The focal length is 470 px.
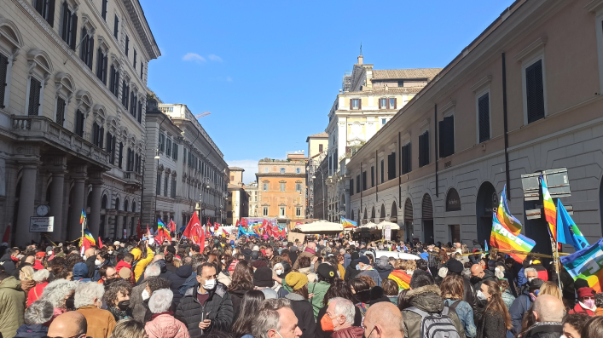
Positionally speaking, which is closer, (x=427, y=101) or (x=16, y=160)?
(x=16, y=160)

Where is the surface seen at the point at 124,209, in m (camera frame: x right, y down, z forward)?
(-13.67, 3.17, 36.07)

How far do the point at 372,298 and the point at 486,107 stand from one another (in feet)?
49.3

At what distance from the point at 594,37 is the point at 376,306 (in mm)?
12238

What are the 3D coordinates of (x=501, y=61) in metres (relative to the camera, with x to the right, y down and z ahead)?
(7.48, -4.02, 17.42)

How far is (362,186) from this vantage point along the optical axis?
4363 centimetres

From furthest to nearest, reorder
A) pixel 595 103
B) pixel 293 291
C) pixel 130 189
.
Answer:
pixel 130 189 > pixel 595 103 > pixel 293 291

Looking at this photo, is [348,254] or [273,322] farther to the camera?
[348,254]

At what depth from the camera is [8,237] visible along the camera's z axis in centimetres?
1703

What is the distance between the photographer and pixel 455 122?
21.9 m

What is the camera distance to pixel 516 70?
16381mm

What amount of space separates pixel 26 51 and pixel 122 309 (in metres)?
17.9

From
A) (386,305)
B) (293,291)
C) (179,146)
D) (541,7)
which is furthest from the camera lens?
(179,146)

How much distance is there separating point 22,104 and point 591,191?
21043mm

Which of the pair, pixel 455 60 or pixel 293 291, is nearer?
pixel 293 291

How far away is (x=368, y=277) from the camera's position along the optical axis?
668 centimetres

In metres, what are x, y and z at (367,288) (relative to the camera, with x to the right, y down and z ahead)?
(0.88, 1.59, 6.18)

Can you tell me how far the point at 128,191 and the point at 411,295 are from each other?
35250 mm

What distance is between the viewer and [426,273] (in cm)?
699

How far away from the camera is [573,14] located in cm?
1318

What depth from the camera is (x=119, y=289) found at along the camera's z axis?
585 cm

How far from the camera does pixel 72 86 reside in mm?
24522

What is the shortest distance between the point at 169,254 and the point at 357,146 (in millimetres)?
43827
